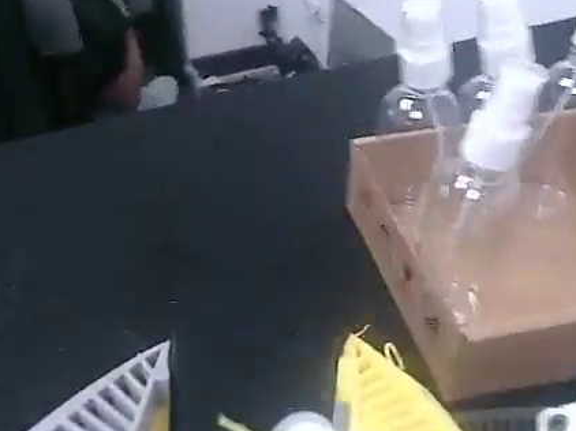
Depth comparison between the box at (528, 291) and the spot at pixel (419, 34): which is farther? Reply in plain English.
Between the spot at pixel (419, 34) and the box at (528, 291), the one that lies farther from the camera is the box at (528, 291).

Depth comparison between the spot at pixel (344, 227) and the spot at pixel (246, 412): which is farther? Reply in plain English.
Between the spot at pixel (246, 412) and the spot at pixel (344, 227), the one that lies farther from the camera is the spot at pixel (344, 227).

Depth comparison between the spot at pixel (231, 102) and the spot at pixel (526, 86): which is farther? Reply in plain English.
Between the spot at pixel (526, 86) and the spot at pixel (231, 102), the one that lies farther from the camera is the spot at pixel (231, 102).

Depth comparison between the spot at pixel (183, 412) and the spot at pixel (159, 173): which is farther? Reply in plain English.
Between the spot at pixel (159, 173) and the spot at pixel (183, 412), the one that lies farther from the camera is the spot at pixel (159, 173).

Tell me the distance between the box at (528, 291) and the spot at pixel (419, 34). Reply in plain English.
The straight-line distance between the box at (528, 291) and the spot at pixel (419, 34) is 16.0 cm.

